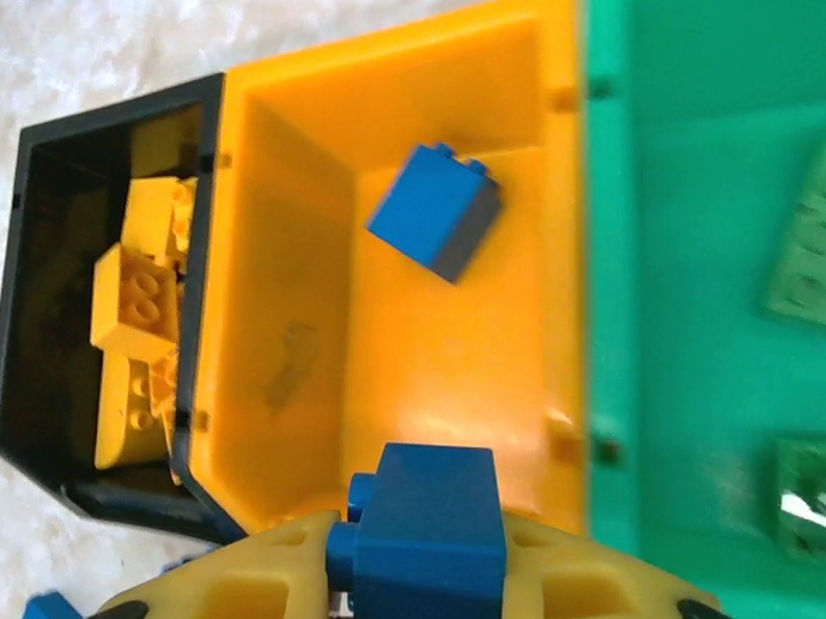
Input: Does dragging the green bin seen at column 677, row 272 rightward take it away from the middle of the image?
Output: Yes.
Input: Would cropping away the right half of this picture keep the part of the black bin seen at column 65, row 230 in view?
Output: Yes.
